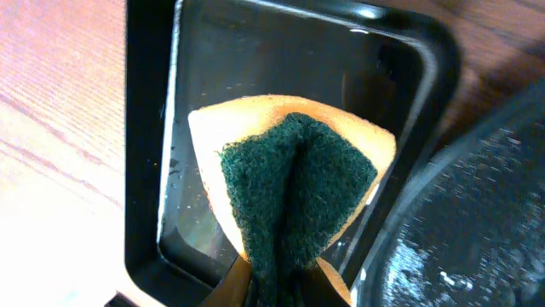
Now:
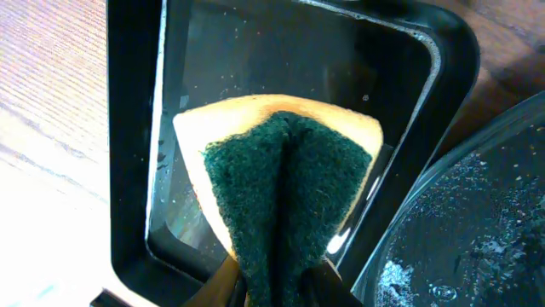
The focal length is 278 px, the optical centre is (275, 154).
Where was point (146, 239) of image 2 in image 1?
[157, 242]
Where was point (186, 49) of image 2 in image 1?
[196, 60]
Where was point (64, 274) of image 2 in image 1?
[81, 278]
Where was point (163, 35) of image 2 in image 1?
[175, 48]
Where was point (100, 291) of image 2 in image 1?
[114, 294]
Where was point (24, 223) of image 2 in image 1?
[46, 228]
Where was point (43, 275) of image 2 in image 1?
[62, 279]
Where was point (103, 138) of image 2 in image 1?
[120, 145]
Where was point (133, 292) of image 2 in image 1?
[144, 292]
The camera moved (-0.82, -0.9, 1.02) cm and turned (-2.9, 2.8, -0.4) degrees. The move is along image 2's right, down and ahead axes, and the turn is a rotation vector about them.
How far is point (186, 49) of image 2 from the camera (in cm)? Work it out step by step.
Same point in image 1: (196, 60)
Lens distortion: small
Without the rotation = (196, 60) rotated by (2.9, -2.8, 0.4) degrees = (180, 42)
Disparity in y = 42 - 49 = -7 px, too small to triangulate
Depth ≈ 19.4 cm
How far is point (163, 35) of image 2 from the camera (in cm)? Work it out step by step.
Same point in image 1: (175, 48)
Lens distortion: small
Without the rotation = (175, 48) rotated by (2.9, -2.8, 0.4) degrees = (158, 29)
Disparity in y = 29 - 35 = -6 px, too small to triangulate
Depth ≈ 19.7 cm
